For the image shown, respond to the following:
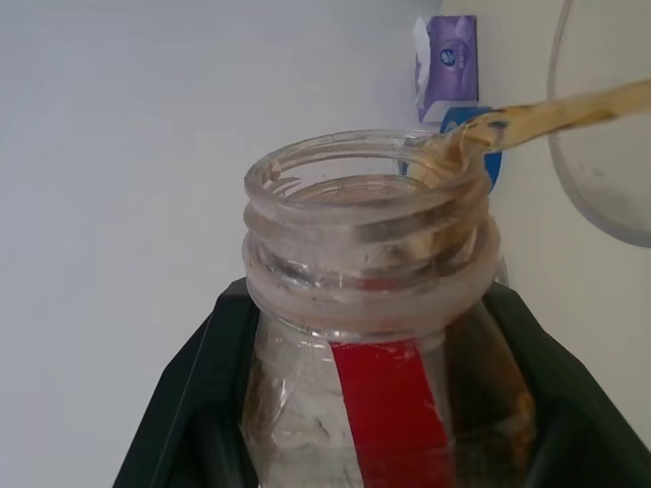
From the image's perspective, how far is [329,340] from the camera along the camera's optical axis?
0.063 meters

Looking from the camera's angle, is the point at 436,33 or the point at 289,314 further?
the point at 436,33

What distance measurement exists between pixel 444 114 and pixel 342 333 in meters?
0.572

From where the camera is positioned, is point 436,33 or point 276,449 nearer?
point 276,449

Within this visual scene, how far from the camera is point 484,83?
51.3 centimetres

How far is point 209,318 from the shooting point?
73 mm

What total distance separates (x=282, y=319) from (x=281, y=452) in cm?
2.1

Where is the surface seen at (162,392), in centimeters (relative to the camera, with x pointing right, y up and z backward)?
(-2.5, -2.3, -6.1)

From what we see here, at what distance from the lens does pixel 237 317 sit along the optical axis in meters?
0.069

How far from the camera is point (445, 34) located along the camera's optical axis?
0.530 metres

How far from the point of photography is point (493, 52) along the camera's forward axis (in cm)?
48.5

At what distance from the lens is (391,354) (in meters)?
0.062

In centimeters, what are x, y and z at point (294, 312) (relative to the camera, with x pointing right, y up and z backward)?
(-0.5, -1.1, -6.5)

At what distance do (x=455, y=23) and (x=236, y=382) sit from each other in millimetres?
596

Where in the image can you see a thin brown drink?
[570, 110]

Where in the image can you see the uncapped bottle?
(366, 336)

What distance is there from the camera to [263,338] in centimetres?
6.8

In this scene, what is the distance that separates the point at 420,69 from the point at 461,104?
0.085 meters
